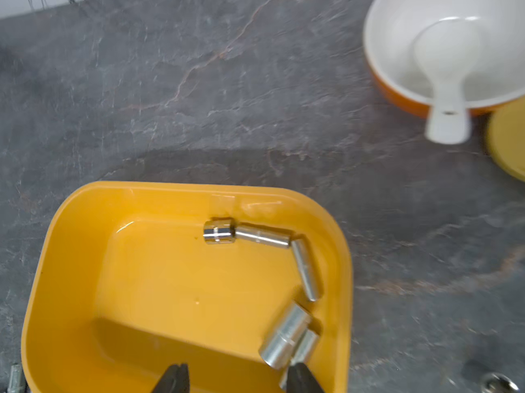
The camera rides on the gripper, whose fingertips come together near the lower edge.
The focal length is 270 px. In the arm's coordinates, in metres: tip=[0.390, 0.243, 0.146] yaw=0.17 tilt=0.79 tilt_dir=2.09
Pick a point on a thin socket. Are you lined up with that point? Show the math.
Thin socket: at (309, 345)
Spot straight below the gripper: (289, 338)
Offset right in the picture ≈ 0.013 m
Offset up in the picture ≈ -0.004 m
Picture right, in the arm's axes = (cos(yaw), sin(yaw)) = (cos(0.17), sin(0.17)) = (0.986, 0.169)
Picture up, in the arm's axes = (-sin(yaw), cos(yaw)) = (-0.169, 0.986)
Move = offset right * picture right + offset up * picture up = 0.013 * (0.986, 0.169) + (-0.004) * (-0.169, 0.986) = (0.013, -0.002) m
New position = tip + move = (0.390, 0.243) + (0.013, -0.002) = (0.403, 0.241) m
Distance to move = sqrt(0.013^2 + (-0.002)^2) = 0.013 m
Lined up (within 0.02 m)? 0.013 < 0.02, so yes
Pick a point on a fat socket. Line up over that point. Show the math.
Fat socket: at (284, 336)
Spot straight below the gripper: (289, 338)
Offset right in the picture ≈ -0.003 m
Offset up in the picture ≈ 0.001 m
Picture right, in the arm's axes = (cos(yaw), sin(yaw)) = (cos(0.17), sin(0.17)) = (0.986, 0.169)
Picture up, in the arm's axes = (-sin(yaw), cos(yaw)) = (-0.169, 0.986)
Move = offset right * picture right + offset up * picture up = -0.003 * (0.986, 0.169) + 0.001 * (-0.169, 0.986) = (-0.003, 0.000) m
New position = tip + move = (0.390, 0.243) + (-0.003, 0.000) = (0.387, 0.243) m
Distance to move = sqrt((-0.003)^2 + 0.000^2) = 0.003 m
Lined up before moving (within 0.02 m)? 0.003 < 0.02, so yes
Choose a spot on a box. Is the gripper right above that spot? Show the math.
Box: at (57, 295)
Spot straight below the gripper: (289, 338)
Offset right in the picture ≈ -0.198 m
Offset up in the picture ≈ 0.028 m
Picture right, in the arm's axes = (cos(yaw), sin(yaw)) = (cos(0.17), sin(0.17)) = (0.986, 0.169)
Picture up, in the arm's axes = (-sin(yaw), cos(yaw)) = (-0.169, 0.986)
Move = offset right * picture right + offset up * picture up = -0.198 * (0.986, 0.169) + 0.028 * (-0.169, 0.986) = (-0.200, -0.006) m
New position = tip + move = (0.390, 0.243) + (-0.200, -0.006) = (0.190, 0.237) m
Distance to move = sqrt((-0.200)^2 + (-0.006)^2) = 0.200 m
Lined up (within 0.02 m)? 0.200 >= 0.02, so no
